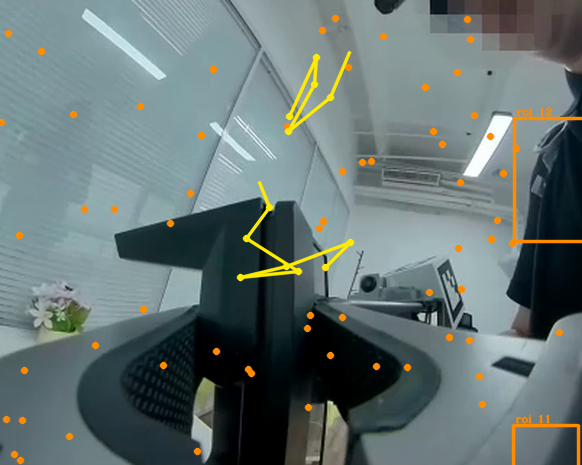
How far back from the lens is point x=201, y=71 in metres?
0.75 m
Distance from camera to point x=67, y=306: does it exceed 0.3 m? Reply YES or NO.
YES
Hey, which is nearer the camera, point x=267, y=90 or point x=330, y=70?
Point x=267, y=90
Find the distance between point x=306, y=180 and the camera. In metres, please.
1.91 m
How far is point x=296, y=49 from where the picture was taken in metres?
1.32 m
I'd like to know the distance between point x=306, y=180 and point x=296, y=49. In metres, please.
1.09 m
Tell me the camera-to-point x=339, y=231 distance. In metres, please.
3.32 m
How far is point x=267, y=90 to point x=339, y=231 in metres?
2.47 m
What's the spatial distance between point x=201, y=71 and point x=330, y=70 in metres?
1.80 m
